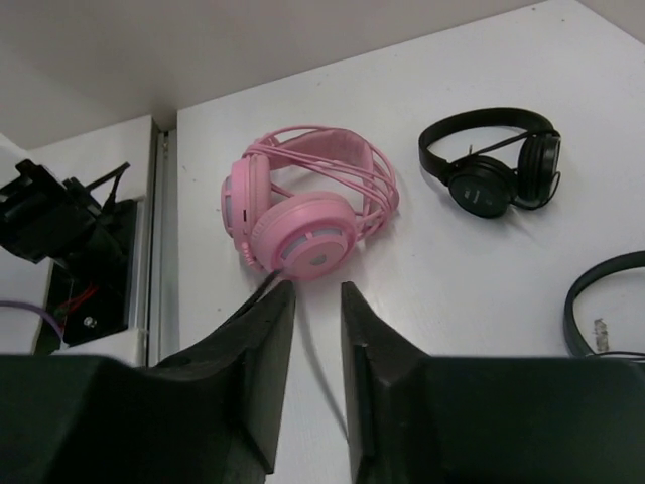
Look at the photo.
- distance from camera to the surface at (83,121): 25.2 in
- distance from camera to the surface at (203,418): 2.1 in
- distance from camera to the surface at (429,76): 23.5 in
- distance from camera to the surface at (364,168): 17.8 in
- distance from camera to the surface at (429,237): 17.0 in
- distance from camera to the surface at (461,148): 19.6 in
